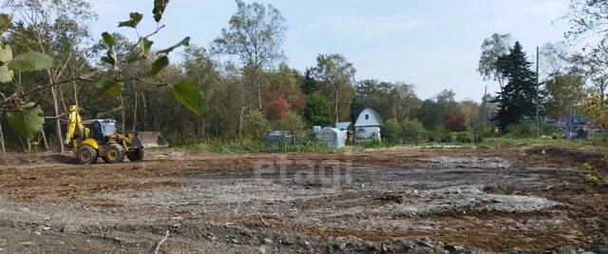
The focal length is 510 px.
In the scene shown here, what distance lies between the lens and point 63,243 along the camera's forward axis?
5082 mm

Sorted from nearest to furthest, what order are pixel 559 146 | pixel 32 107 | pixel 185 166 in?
1. pixel 32 107
2. pixel 185 166
3. pixel 559 146

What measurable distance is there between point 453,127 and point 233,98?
30441mm

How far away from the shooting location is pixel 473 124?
168 feet

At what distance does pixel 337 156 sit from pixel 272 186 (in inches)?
430

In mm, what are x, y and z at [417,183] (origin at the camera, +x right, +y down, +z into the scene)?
(2509, 1239, 11359)

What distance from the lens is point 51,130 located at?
25500 millimetres

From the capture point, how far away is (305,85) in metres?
64.1

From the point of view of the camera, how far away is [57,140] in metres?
26.8

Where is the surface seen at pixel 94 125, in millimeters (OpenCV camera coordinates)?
(-7968, -72, 19547)

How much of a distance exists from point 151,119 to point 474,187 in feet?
114

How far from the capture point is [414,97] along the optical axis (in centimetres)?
6750

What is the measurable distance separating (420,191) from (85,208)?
5.87 meters

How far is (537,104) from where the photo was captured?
125ft

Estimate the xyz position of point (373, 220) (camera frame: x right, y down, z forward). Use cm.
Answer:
(95, 127, 700)

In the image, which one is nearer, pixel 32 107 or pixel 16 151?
pixel 32 107

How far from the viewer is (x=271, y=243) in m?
5.43

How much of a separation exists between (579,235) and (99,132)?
686 inches

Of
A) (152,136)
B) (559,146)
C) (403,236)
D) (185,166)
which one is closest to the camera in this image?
(403,236)

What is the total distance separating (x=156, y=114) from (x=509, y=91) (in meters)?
33.4

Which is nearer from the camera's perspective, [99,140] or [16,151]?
[99,140]

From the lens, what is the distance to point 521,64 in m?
50.1

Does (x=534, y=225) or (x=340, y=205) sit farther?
(x=340, y=205)
